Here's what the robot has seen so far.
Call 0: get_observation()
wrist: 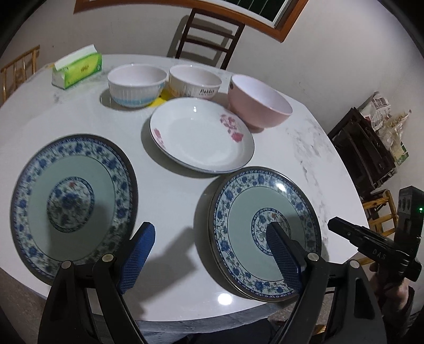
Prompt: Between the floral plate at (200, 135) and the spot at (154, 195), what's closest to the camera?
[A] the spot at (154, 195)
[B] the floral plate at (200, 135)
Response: A

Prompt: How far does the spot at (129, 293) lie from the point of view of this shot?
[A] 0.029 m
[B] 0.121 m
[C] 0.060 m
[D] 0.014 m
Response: B

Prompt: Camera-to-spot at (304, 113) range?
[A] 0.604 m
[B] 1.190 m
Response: A

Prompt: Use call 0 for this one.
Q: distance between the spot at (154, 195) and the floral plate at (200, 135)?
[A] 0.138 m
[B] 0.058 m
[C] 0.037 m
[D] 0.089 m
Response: A

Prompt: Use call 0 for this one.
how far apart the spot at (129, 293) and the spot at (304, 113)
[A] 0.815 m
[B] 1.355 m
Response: A

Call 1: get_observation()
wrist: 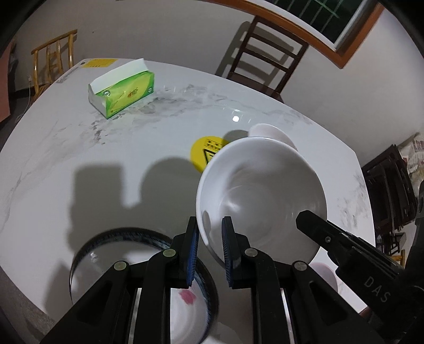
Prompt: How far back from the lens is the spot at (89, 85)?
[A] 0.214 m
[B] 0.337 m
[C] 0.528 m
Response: A

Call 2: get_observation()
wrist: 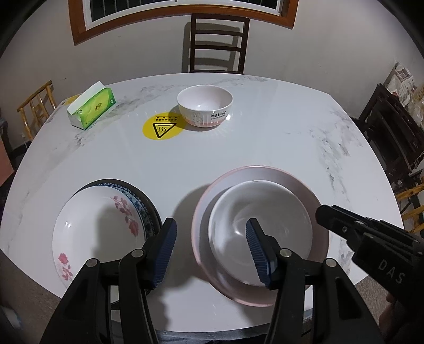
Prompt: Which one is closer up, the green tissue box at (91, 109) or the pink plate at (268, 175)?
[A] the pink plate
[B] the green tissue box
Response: A

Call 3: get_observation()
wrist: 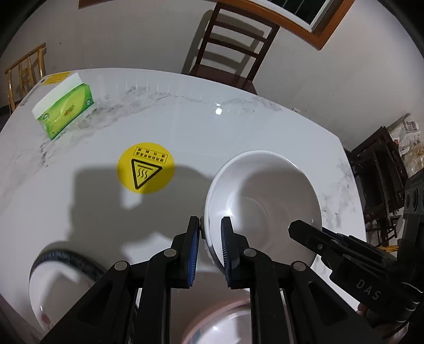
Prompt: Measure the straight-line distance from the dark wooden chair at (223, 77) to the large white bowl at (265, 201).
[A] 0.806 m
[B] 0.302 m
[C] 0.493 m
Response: A

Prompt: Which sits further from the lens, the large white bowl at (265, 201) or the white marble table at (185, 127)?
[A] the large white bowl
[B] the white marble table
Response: B

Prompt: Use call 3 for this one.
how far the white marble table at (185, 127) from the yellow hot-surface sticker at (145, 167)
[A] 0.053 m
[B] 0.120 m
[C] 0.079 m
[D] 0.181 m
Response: B

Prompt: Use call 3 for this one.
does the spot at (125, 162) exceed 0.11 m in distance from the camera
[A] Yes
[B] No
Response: A

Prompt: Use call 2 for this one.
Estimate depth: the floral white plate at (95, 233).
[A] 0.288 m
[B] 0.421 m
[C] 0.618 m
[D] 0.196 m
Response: D

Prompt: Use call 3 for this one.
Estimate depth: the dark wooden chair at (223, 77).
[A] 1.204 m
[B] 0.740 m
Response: B

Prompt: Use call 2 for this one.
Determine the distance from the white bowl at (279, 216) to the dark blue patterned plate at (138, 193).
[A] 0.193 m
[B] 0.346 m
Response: A

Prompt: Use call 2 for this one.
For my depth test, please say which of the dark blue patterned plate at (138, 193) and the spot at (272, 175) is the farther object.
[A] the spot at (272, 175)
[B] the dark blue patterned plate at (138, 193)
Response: B

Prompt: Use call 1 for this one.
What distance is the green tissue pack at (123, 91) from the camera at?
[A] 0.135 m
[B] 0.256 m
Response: B

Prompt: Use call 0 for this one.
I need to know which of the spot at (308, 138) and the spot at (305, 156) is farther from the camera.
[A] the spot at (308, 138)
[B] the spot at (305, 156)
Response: A

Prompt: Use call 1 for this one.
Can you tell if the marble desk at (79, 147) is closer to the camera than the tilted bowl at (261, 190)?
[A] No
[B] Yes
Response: A

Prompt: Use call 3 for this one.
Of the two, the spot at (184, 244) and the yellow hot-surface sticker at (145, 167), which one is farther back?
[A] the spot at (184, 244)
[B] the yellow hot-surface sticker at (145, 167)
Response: B

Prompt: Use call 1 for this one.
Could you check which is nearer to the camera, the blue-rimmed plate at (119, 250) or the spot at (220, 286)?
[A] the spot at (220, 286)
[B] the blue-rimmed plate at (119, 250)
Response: B

